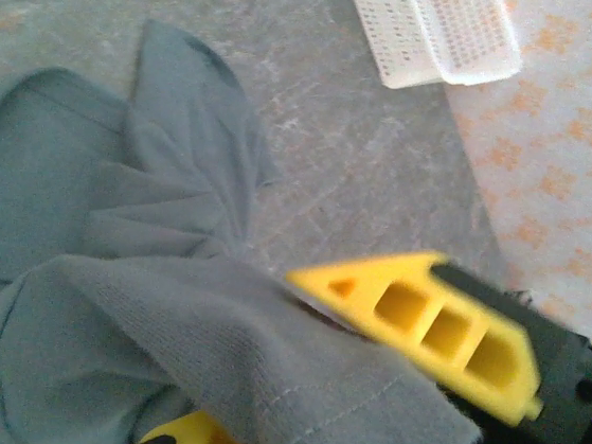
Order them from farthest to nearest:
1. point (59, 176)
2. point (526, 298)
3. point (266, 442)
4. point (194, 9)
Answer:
point (526, 298), point (194, 9), point (59, 176), point (266, 442)

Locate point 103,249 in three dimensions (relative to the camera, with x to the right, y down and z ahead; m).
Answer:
(-0.111, 0.016, 0.240)

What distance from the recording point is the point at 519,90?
2.159ft

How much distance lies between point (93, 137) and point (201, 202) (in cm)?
13.4

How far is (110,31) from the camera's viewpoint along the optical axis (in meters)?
0.367

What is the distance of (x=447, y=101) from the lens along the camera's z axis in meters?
0.690

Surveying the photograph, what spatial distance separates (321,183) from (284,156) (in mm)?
56

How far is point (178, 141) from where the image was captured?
1.233 feet

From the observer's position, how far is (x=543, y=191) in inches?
26.35

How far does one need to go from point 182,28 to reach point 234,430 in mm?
422

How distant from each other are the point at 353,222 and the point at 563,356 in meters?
0.407

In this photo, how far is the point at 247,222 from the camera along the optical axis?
0.409 meters

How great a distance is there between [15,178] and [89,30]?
0.148 metres

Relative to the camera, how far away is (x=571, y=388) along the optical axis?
0.312ft

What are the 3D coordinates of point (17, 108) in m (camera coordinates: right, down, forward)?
(-0.204, -0.083, 0.305)

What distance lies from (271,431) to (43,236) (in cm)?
29.0

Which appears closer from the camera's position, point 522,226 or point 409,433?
point 409,433

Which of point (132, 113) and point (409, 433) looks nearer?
point (409, 433)

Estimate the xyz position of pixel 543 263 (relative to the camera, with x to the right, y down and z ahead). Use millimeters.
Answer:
(420, 70, 698)

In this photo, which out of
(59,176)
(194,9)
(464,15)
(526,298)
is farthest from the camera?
(526,298)

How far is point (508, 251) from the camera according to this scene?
736 mm

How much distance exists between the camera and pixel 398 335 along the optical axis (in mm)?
95
